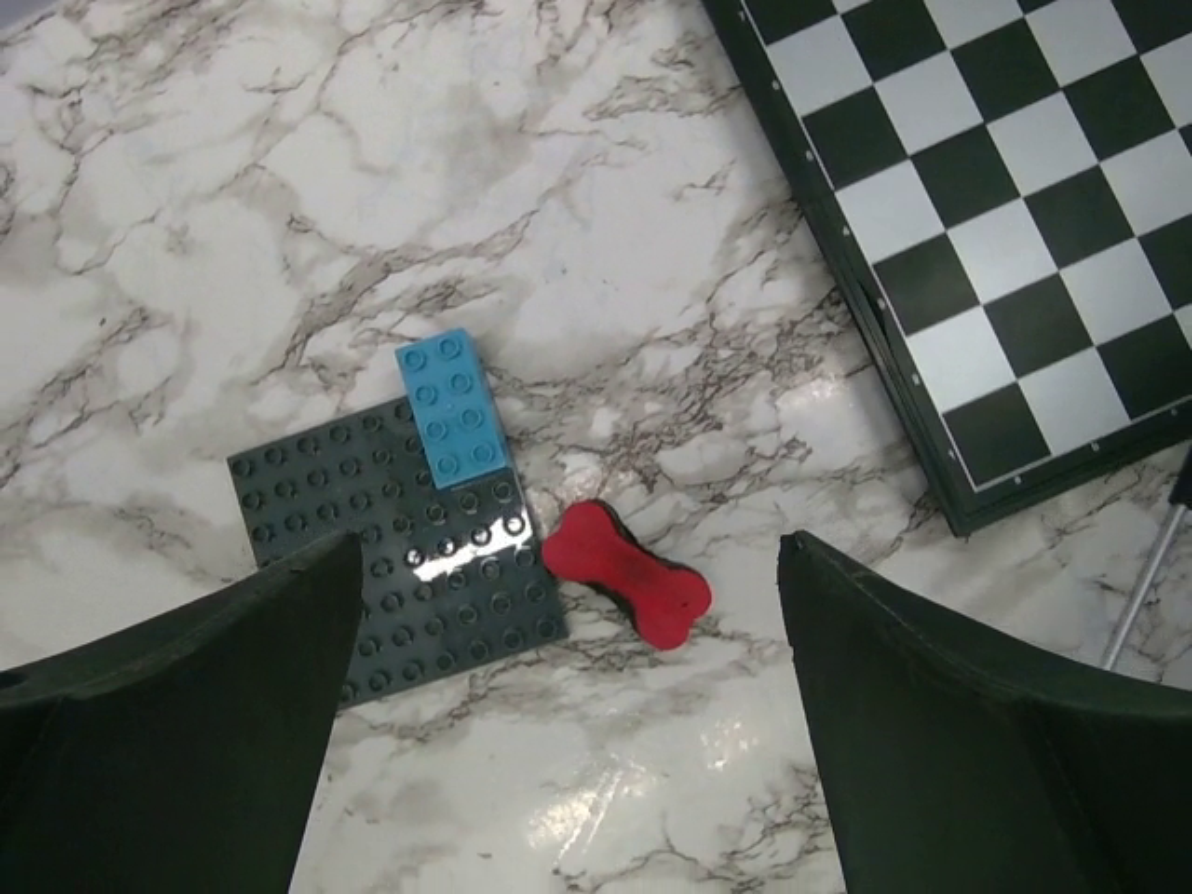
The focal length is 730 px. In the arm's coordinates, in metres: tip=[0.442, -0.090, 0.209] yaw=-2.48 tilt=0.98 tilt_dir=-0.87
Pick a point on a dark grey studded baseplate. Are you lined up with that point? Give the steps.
Dark grey studded baseplate: pixel (460, 595)
Spot straight below the gripper: (606, 540)
Gap right in the image ≈ -0.066 m
Gap up in the image ≈ -0.025 m
Image right, in the arm's axes = (cos(yaw), sin(yaw)) = (cos(-2.48), sin(-2.48)) = (-0.789, -0.614)
Image up, in the arm's axes = (-sin(yaw), cos(yaw)) = (0.614, -0.789)
Move = gap right × image right + gap up × image up = -0.066 × (-0.789, -0.614) + (-0.025) × (0.614, -0.789) = (0.037, 0.060) m
New position = tip + move = (0.442, -0.090) + (0.037, 0.060) = (0.479, -0.030) m
Distance to move = √(0.037² + 0.060²) = 0.070 m
Lined up (within 0.02 m)? 0.070 ≥ 0.02, so no
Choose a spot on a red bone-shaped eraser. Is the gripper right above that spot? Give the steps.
Red bone-shaped eraser: pixel (593, 550)
Spot straight below the gripper: (606, 540)
Gap right in the image ≈ -0.006 m
Gap up in the image ≈ -0.004 m
Image right, in the arm's axes = (cos(yaw), sin(yaw)) = (cos(-2.48), sin(-2.48)) = (-0.789, -0.614)
Image up, in the arm's axes = (-sin(yaw), cos(yaw)) = (0.614, -0.789)
Move = gap right × image right + gap up × image up = -0.006 × (-0.789, -0.614) + (-0.004) × (0.614, -0.789) = (0.002, 0.007) m
New position = tip + move = (0.442, -0.090) + (0.002, 0.007) = (0.444, -0.083) m
Distance to move = √(0.002² + 0.007²) = 0.007 m
Lined up (within 0.02 m)? 0.007 < 0.02, so yes
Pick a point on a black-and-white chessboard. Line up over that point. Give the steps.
Black-and-white chessboard: pixel (988, 153)
Spot straight below the gripper: (606, 540)
Gap right in the image ≈ 0.167 m
Gap up in the image ≈ 0.167 m
Image right, in the arm's axes = (cos(yaw), sin(yaw)) = (cos(-2.48), sin(-2.48)) = (-0.789, -0.614)
Image up, in the arm's axes = (-sin(yaw), cos(yaw)) = (0.614, -0.789)
Move = gap right × image right + gap up × image up = 0.167 × (-0.789, -0.614) + 0.167 × (0.614, -0.789) = (-0.029, -0.234) m
New position = tip + move = (0.442, -0.090) + (-0.029, -0.234) = (0.413, -0.324) m
Distance to move = √((-0.029)² + (-0.234)²) = 0.236 m
Already lined up (within 0.02 m)? 0.236 ≥ 0.02, so no
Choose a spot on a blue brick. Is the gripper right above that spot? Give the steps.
Blue brick: pixel (440, 367)
Spot straight below the gripper: (606, 540)
Gap right in the image ≈ -0.070 m
Gap up in the image ≈ 0.074 m
Image right, in the arm's axes = (cos(yaw), sin(yaw)) = (cos(-2.48), sin(-2.48)) = (-0.789, -0.614)
Image up, in the arm's axes = (-sin(yaw), cos(yaw)) = (0.614, -0.789)
Move = gap right × image right + gap up × image up = -0.070 × (-0.789, -0.614) + 0.074 × (0.614, -0.789) = (0.101, -0.015) m
New position = tip + move = (0.442, -0.090) + (0.101, -0.015) = (0.543, -0.105) m
Distance to move = √(0.101² + (-0.015)²) = 0.102 m
Lined up (within 0.02 m)? 0.102 ≥ 0.02, so no
